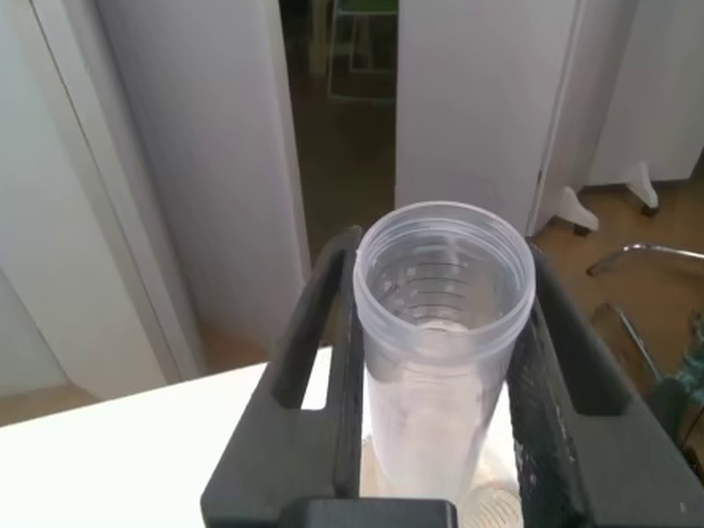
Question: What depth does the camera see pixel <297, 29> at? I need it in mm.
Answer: Its depth is about 3085 millimetres.

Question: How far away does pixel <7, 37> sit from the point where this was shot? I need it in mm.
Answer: I'd estimate 616 millimetres.

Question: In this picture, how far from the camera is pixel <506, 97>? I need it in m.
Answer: 1.231 metres from the camera.

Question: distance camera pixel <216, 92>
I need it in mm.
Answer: Around 826 millimetres.

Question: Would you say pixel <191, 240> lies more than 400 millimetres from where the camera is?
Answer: Yes

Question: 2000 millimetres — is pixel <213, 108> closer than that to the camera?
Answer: Yes

